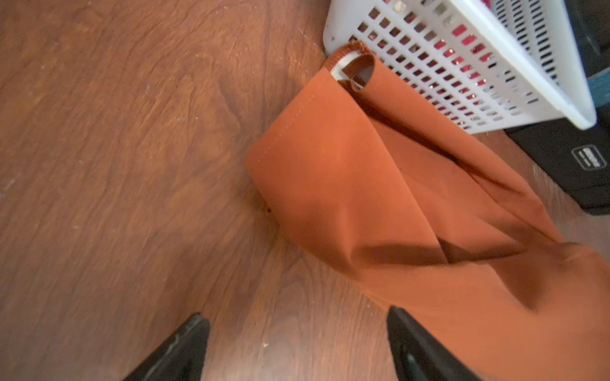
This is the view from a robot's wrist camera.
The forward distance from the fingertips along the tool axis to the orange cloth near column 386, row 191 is 7.2 cm.
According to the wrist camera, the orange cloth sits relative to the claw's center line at 2.3 cm up.
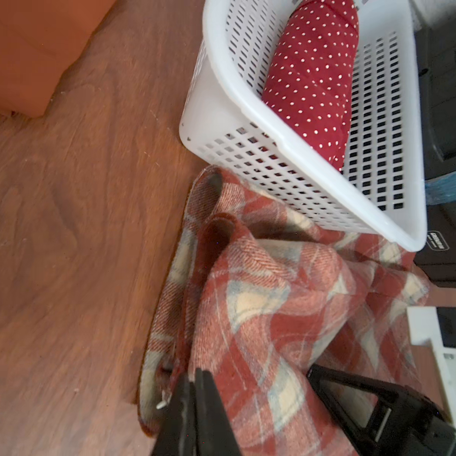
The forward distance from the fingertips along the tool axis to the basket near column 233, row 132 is 12.2 cm.
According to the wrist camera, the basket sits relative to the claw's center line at 6.8 cm up.
